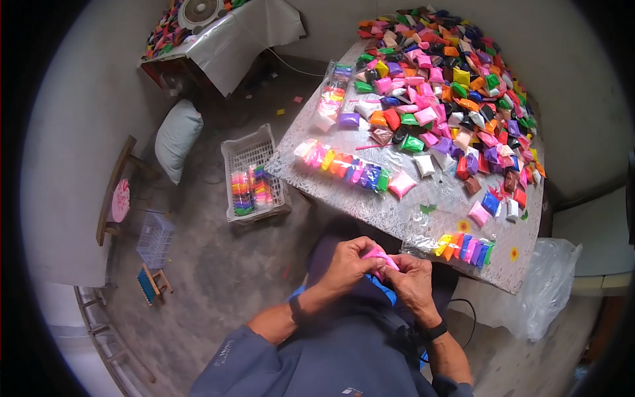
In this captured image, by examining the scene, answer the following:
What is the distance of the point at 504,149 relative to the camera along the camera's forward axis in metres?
0.456

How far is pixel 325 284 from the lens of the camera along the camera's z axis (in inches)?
12.91

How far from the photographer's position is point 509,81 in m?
0.409

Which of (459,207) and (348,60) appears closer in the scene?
(459,207)

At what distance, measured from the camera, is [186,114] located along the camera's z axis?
79.3 cm

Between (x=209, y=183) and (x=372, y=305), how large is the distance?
1.380 meters

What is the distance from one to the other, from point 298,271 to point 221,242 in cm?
51.2

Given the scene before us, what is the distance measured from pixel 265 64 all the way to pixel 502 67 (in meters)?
1.566

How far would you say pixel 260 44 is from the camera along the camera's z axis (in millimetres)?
966

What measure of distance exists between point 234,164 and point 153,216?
2.717 ft

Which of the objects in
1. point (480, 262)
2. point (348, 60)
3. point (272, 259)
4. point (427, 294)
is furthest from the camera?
point (272, 259)

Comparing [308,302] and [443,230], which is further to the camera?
[443,230]

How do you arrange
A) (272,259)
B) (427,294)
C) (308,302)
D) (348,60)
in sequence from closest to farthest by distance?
1. (427,294)
2. (308,302)
3. (348,60)
4. (272,259)

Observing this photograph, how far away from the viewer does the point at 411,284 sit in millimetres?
292

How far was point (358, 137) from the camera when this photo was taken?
0.559 m

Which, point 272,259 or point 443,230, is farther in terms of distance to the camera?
point 272,259

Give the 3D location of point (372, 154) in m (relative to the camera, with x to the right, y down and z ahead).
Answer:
(0.113, -0.122, 0.545)

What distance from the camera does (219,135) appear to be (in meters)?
1.424

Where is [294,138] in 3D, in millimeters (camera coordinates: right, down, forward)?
(-112, -182, 586)

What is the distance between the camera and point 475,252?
41.6 centimetres

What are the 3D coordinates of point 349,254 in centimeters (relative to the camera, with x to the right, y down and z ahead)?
(3.1, 9.7, 34.3)

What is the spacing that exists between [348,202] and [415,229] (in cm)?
18.9

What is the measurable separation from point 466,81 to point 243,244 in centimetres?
130.8
